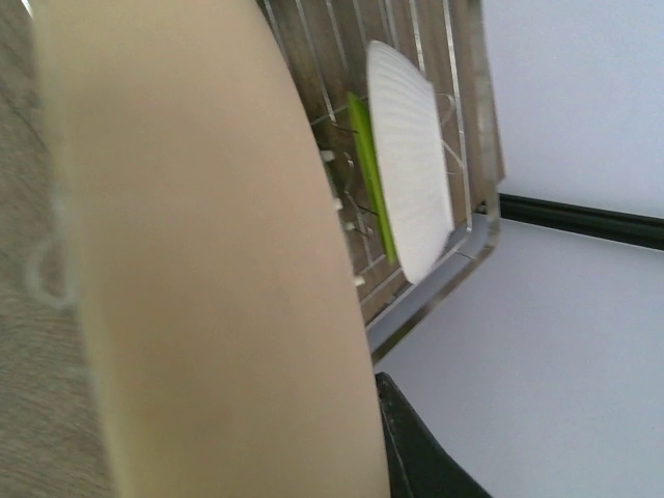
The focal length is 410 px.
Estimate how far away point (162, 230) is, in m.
0.075
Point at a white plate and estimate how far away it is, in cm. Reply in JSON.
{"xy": [410, 156], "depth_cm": 27.4}
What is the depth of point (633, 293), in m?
0.476
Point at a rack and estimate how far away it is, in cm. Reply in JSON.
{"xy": [441, 296], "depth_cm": 40.6}
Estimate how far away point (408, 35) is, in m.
0.440
